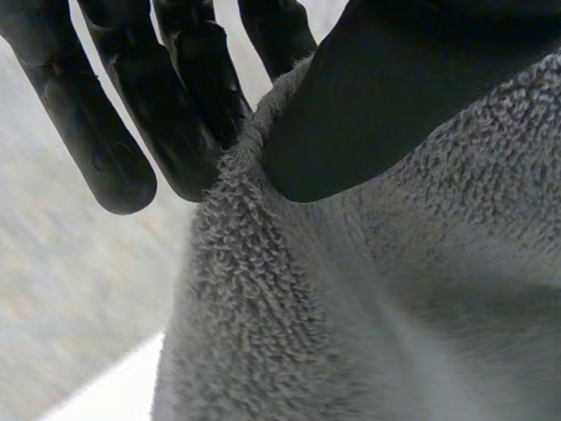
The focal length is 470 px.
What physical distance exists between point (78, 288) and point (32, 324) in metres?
0.07

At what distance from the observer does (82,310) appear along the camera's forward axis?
0.61 meters

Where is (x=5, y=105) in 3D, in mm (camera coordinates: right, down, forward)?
(-345, -132, 561)

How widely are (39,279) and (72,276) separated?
0.130 feet

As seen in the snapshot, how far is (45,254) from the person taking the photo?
0.59 m

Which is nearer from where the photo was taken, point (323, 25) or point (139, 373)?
point (139, 373)

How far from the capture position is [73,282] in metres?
0.61

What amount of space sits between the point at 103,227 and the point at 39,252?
85mm

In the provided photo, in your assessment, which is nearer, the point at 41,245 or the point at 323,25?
the point at 41,245

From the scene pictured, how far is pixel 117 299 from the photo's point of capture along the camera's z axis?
24.92 inches

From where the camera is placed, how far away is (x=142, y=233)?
2.117 ft

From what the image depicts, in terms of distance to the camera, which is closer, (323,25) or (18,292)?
(18,292)

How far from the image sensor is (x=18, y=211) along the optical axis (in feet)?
1.88

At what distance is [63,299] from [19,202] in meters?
0.14

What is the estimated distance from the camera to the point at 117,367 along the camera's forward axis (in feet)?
2.05

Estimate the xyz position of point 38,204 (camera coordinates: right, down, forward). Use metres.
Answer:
(-0.312, -0.008, 0.583)

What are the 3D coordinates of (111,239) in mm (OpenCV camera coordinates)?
(-232, 39, 627)

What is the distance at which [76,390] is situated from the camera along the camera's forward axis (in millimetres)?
611

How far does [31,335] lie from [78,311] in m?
0.06

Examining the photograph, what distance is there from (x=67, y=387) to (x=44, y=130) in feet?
1.12

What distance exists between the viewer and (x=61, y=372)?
603mm
